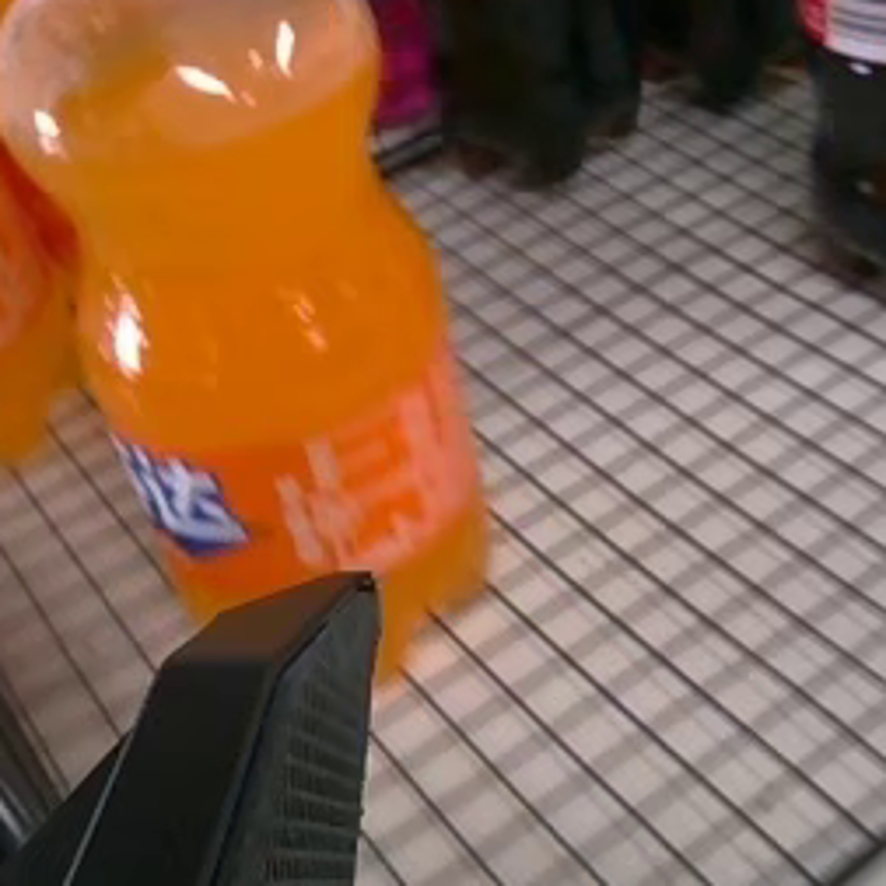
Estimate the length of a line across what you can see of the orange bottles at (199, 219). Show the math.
True size ≈ 4.8 cm
Edge pixels: (79, 260), (371, 162)
Size in the image = √((371 - 79)² + (260 - 162)²) = 308 px
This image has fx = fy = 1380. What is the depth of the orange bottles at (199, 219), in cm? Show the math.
Distance from the camera = focal length × true size / size in the image = 1380 × 4.8 / 308 = 21.5 cm
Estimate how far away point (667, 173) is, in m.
0.386
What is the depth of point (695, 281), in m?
0.346
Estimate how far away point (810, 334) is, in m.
0.324
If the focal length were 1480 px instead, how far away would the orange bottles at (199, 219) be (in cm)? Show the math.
Distance from the camera = focal length × true size / size in the image = 1480 × 4.8 / 308 = 23.1 cm
